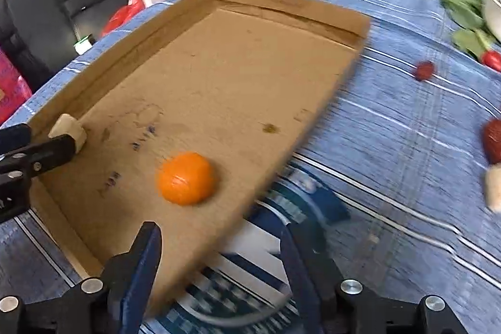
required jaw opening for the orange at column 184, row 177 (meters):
0.04
